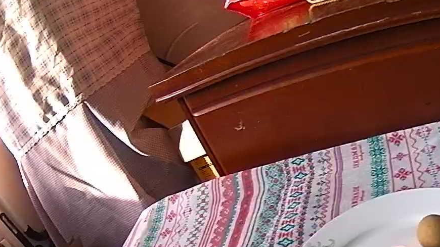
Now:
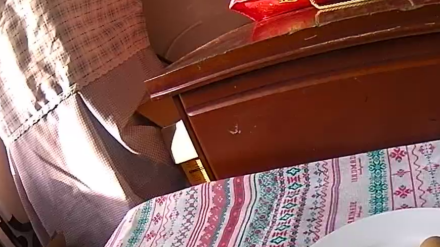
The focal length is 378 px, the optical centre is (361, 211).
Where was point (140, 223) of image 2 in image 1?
[155, 222]
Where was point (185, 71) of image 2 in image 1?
[187, 75]
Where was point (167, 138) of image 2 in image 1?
[174, 138]
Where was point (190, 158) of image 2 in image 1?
[199, 156]
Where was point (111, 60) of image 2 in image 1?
[114, 67]
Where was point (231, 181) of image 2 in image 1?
[240, 175]
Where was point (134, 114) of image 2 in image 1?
[141, 118]
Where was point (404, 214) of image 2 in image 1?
[403, 196]
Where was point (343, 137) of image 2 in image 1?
[343, 125]
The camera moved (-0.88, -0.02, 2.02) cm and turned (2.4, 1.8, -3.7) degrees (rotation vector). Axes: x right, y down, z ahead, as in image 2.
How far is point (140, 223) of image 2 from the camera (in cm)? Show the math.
Match in image 1: (155, 222)
Lens distortion: too large to triangulate
Depth ≈ 44.2 cm
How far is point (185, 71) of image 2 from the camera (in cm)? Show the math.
Match in image 1: (187, 75)
Lens distortion: too large to triangulate
Depth ≈ 36.8 cm
